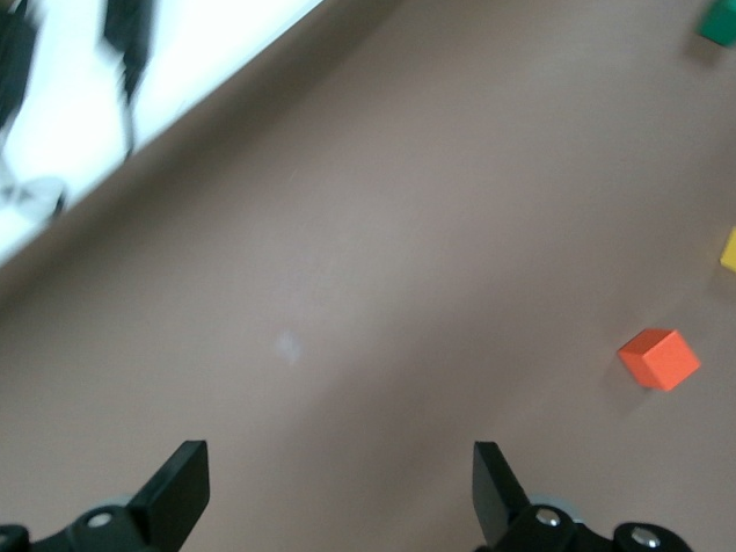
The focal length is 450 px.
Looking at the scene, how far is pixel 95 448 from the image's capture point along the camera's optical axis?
48.6 centimetres

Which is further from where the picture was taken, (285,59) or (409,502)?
(285,59)

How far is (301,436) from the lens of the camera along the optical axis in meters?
0.499

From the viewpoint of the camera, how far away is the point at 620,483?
514 mm

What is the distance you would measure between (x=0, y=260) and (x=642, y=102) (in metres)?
0.781

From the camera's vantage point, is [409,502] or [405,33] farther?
[405,33]

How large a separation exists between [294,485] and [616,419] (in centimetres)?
38.0

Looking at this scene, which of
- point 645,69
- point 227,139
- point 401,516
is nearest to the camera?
point 401,516

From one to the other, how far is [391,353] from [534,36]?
434 millimetres

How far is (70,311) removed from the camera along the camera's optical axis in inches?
19.64

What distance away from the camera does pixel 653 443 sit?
20.53 inches

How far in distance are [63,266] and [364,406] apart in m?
0.374

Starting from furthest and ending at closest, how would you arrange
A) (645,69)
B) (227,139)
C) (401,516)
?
1. (645,69)
2. (227,139)
3. (401,516)

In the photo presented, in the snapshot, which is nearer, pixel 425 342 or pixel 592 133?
pixel 425 342

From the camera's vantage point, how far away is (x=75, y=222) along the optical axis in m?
0.509

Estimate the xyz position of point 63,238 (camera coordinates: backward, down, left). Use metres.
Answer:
(-0.506, -0.043, 0.345)

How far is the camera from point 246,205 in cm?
52.2

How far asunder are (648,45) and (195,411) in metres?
0.711

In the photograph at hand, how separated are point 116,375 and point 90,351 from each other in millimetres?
39

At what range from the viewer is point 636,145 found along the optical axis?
0.558 metres

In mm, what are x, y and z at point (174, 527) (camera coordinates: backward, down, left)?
(-123, 70, 54)

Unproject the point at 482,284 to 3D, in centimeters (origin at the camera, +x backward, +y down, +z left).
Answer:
(-52.9, 1.0, -13.5)

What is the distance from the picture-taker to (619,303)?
536 mm
